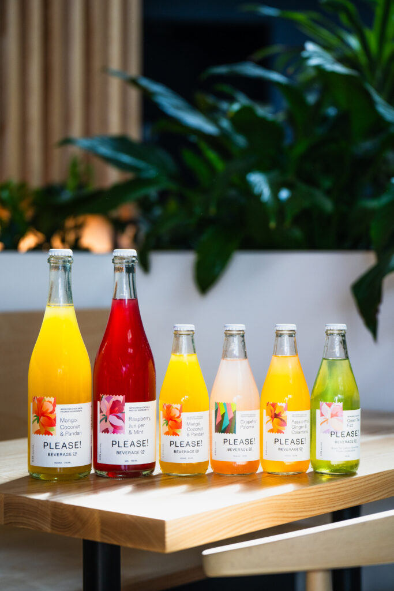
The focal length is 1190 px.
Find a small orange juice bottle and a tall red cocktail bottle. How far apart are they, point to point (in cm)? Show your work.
Small orange juice bottle: pixel (285, 408), depth ≈ 159.6 cm
Tall red cocktail bottle: pixel (124, 384), depth ≈ 157.3 cm
Gap in the image plane ≈ 21.6 cm
Depth gap = 159.6 - 157.3 = 2.3 cm
Total distance = sqrt(gap in the image plane^2 + depth gap^2) = sqrt(21.6^2 + 2.3^2) = 21.7 cm
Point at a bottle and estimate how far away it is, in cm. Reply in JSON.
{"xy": [59, 385], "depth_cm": 157.4}
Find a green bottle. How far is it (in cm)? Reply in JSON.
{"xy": [336, 410], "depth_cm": 160.6}
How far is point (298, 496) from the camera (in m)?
1.53
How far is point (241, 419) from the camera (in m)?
1.59
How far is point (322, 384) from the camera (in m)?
1.63
